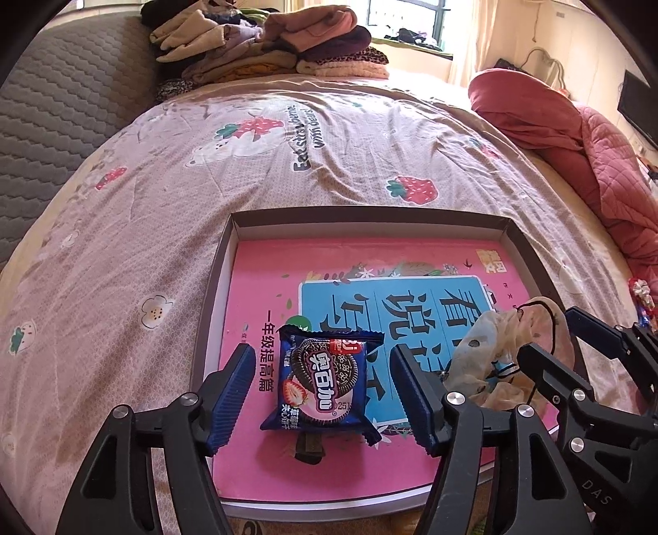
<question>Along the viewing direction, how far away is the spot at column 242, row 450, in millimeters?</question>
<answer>Close to 126mm.</answer>
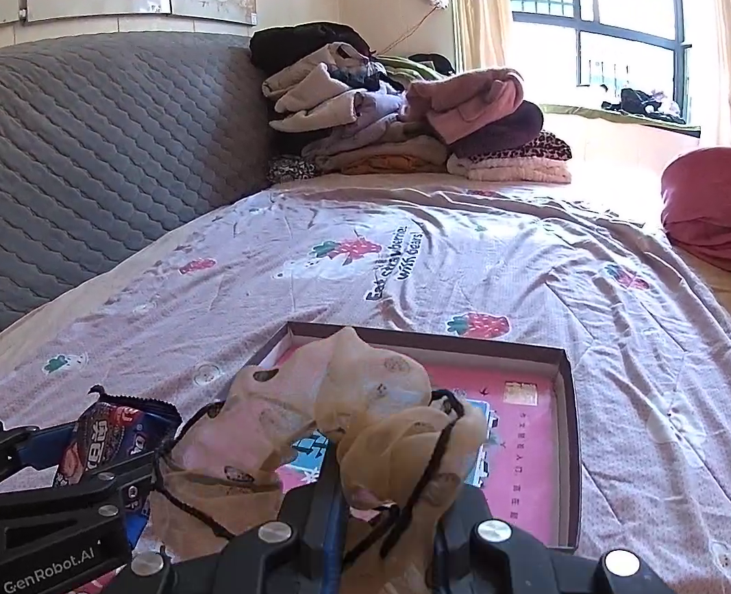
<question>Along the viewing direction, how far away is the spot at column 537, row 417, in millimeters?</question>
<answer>Close to 331mm.</answer>
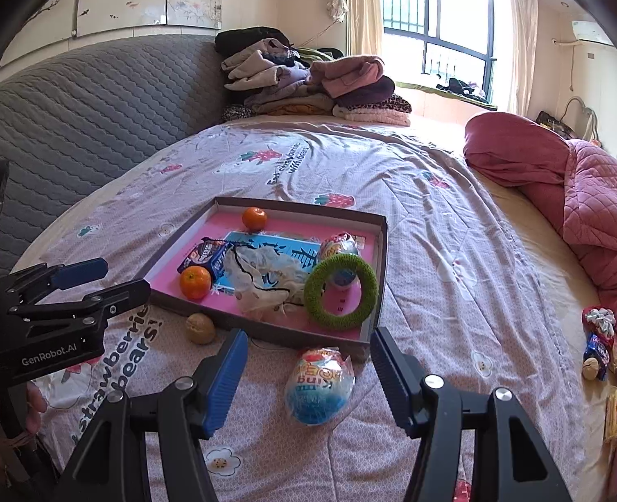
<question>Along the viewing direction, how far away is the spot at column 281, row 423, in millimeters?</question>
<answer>Close to 173mm.</answer>
